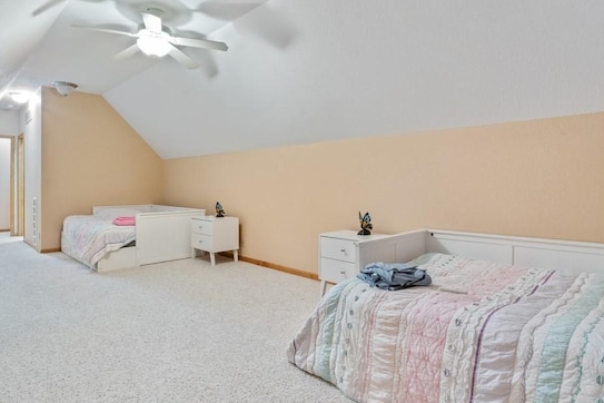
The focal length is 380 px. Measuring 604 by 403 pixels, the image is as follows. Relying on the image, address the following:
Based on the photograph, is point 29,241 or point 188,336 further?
point 29,241

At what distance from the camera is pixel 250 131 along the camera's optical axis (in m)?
4.71

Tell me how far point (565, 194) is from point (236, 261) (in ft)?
12.8

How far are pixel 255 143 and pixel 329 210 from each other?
1.45 meters

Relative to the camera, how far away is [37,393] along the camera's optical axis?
2067 mm

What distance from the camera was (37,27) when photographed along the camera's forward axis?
124 inches

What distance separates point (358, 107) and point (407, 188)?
0.87 metres

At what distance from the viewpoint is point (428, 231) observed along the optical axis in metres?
3.22

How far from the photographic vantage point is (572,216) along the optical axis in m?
2.60

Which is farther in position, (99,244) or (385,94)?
(99,244)

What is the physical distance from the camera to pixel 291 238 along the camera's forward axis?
4.59m

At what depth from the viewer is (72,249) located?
542 cm

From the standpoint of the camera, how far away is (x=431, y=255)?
2960 mm

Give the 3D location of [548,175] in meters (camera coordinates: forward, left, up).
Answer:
(2.67, -1.78, 0.19)

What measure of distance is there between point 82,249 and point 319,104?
3648 millimetres

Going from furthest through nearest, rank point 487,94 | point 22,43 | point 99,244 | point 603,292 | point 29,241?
point 29,241
point 99,244
point 22,43
point 487,94
point 603,292

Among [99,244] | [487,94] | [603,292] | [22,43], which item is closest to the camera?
[603,292]

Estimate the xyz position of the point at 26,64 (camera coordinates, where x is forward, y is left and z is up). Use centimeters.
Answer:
(446, 320, 160)

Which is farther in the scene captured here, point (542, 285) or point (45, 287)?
point (45, 287)

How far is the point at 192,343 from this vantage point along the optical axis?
105 inches

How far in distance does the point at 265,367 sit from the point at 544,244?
6.92ft

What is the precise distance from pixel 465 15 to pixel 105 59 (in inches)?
153

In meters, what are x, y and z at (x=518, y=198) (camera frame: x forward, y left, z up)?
(2.82, -1.64, 0.02)
